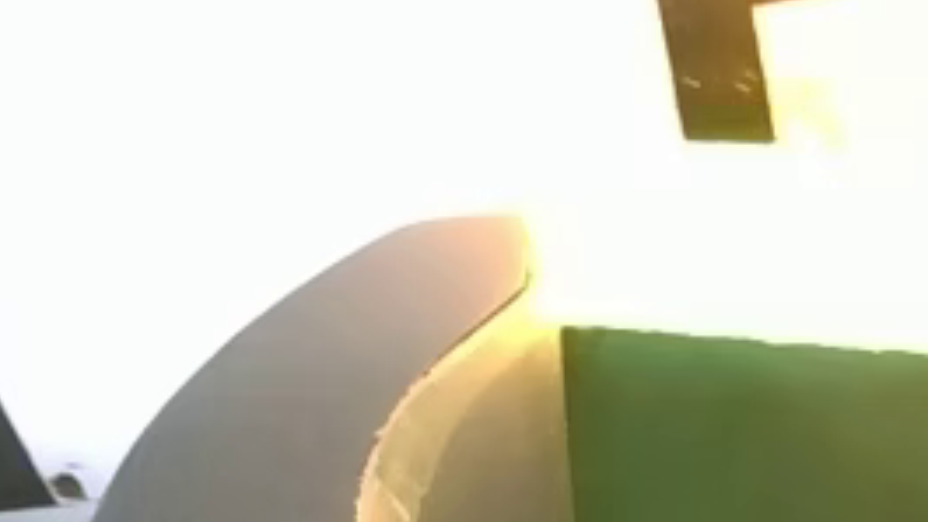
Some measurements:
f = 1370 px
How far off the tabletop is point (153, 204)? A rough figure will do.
Approximately 0 millimetres.
